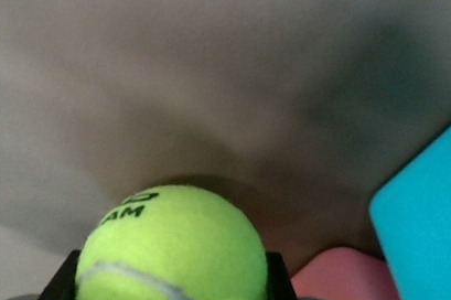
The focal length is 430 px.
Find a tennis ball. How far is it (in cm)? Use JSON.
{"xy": [173, 266], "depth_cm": 11.9}
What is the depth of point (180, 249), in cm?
12.1
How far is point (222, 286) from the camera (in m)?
0.120
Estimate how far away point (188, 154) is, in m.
0.152
